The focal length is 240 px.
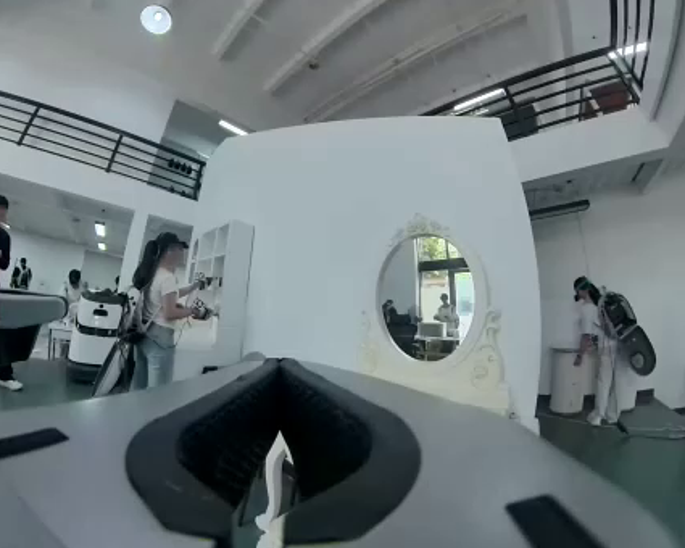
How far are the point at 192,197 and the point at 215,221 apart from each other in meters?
1.348

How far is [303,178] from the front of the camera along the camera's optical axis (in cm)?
177.2

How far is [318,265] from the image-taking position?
61.08 inches

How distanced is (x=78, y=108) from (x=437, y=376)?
17.913 feet

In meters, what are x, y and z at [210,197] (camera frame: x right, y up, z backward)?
(-1.853, 1.077, -2.989)

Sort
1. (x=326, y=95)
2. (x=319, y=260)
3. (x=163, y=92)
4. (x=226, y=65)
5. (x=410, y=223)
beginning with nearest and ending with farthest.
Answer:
(x=410, y=223), (x=319, y=260), (x=163, y=92), (x=226, y=65), (x=326, y=95)

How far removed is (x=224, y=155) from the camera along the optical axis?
2939 millimetres

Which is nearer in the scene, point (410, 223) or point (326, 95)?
point (410, 223)

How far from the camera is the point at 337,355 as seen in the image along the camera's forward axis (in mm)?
1366

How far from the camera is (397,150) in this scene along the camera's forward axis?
1303 mm

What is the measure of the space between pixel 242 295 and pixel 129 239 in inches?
90.69

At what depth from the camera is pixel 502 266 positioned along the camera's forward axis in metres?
0.952

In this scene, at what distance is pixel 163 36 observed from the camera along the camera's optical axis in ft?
8.388

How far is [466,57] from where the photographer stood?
3.794m

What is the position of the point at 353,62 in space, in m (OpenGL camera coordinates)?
(0.476, 4.355, -4.052)

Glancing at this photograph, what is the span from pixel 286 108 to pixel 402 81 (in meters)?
2.895

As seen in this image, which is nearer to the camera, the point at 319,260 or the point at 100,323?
the point at 319,260

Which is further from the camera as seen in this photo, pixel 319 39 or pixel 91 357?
pixel 319 39

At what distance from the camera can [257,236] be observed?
206.5cm

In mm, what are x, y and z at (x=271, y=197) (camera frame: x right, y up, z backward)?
(-614, 679, -2019)

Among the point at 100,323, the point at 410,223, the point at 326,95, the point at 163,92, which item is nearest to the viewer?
the point at 410,223

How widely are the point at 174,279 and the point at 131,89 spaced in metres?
4.371

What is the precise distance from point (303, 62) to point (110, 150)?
4129 mm
